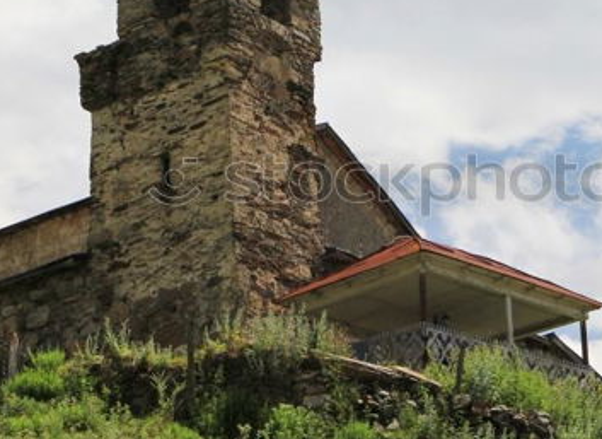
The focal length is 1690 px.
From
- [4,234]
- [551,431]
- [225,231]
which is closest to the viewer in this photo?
[551,431]

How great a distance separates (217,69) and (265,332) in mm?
6274

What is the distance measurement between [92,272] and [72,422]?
6.47 metres

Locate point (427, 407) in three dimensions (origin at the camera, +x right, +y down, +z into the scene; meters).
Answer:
(1.64, 2.43, 21.93)

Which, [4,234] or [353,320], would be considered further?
[4,234]

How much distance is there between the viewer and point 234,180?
2689 cm

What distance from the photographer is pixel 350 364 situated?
22374mm

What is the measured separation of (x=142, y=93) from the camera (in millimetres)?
28774

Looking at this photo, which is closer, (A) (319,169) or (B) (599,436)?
(B) (599,436)

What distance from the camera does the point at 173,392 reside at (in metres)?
22.3

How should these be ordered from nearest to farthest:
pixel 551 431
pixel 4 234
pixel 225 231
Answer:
pixel 551 431
pixel 225 231
pixel 4 234

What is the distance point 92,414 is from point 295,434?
285 centimetres

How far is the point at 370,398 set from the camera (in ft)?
72.6

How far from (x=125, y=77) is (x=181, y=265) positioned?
3.99m

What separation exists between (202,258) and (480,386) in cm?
587

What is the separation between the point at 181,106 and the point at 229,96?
3.37 feet

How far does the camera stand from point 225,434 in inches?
857

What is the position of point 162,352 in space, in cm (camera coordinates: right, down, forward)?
(-196, 189, 2426)

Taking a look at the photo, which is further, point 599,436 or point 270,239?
point 270,239

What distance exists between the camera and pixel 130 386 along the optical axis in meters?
23.3

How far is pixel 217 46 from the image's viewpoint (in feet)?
91.6

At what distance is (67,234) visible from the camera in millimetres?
31271

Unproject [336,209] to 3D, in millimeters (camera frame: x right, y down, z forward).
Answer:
(635, -181, 30020)
